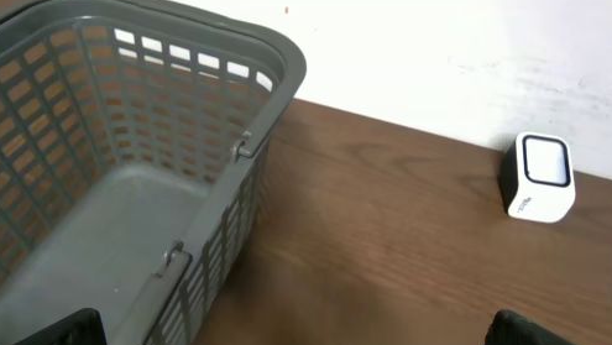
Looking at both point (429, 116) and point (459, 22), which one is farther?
point (429, 116)

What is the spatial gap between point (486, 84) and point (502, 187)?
0.566 ft

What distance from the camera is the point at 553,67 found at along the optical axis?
24.82 inches

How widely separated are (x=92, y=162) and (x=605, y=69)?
2.491 feet

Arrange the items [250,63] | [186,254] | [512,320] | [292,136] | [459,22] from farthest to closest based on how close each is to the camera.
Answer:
[292,136] > [459,22] > [250,63] > [186,254] > [512,320]

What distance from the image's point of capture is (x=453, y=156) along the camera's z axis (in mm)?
729

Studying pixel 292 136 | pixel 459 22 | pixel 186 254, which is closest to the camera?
pixel 186 254

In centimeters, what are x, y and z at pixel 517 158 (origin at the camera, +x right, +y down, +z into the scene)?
(33.0, -2.1, 63.8)

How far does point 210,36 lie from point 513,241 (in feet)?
1.714

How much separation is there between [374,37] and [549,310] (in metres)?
0.482

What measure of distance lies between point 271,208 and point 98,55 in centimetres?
30.7

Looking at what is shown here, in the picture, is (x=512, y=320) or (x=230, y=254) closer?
(x=512, y=320)

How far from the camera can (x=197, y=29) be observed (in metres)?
0.419

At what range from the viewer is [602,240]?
637 millimetres

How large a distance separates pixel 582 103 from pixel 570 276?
0.277 meters

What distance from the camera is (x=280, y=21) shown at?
0.695 metres

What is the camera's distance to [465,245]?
602mm

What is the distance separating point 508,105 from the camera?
69.3 cm

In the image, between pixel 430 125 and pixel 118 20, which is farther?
pixel 430 125

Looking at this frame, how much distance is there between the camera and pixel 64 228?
20.56 inches

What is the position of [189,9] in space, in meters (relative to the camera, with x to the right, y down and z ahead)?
(-0.123, -0.172, 0.425)

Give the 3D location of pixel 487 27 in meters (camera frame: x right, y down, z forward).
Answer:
(0.272, -0.216, 0.617)

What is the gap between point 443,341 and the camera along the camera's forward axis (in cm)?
50.2
